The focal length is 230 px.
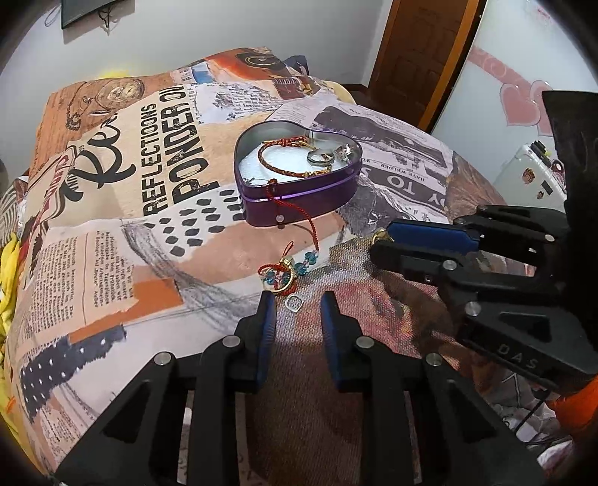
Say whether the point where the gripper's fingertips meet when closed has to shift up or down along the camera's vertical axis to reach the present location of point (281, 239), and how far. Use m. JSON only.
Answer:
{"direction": "up", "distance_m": 0.036}

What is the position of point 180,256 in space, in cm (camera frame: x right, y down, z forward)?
(-7.9, 1.0, 13.8)

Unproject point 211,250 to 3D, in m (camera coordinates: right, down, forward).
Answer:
(-0.057, 0.006, 0.142)

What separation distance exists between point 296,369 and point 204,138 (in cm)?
23.1

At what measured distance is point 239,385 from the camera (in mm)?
64

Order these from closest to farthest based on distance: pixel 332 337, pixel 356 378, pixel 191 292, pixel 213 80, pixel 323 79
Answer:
pixel 356 378 < pixel 332 337 < pixel 191 292 < pixel 213 80 < pixel 323 79

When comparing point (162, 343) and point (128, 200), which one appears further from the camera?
point (128, 200)

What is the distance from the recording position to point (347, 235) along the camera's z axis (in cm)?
15.9

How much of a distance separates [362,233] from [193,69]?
725 mm

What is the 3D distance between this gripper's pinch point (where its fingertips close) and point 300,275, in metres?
0.016

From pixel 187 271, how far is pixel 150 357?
0.198 ft

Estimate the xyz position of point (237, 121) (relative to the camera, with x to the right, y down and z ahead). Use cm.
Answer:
(-7.5, -14.2, 24.0)

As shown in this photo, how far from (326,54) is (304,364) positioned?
2.010 m

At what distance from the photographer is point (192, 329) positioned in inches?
3.79

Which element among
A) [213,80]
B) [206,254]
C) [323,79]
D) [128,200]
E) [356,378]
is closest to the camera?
[356,378]

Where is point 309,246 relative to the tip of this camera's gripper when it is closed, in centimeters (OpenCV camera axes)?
(0.6, -3.2, 2.0)

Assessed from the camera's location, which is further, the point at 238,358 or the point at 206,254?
the point at 206,254

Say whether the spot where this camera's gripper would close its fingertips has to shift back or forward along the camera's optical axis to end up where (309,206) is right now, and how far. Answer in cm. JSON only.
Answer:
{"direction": "forward", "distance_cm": 2.2}

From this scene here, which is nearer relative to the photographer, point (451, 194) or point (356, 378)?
point (356, 378)

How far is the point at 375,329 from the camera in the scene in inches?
4.64

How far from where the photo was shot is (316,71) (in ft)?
4.884

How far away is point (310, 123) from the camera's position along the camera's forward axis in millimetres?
248

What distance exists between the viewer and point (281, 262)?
14.2 centimetres

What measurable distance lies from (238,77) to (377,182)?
20.89 inches

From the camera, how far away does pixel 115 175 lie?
174 millimetres

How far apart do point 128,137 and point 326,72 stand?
190.5 cm

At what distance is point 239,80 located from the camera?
473 mm
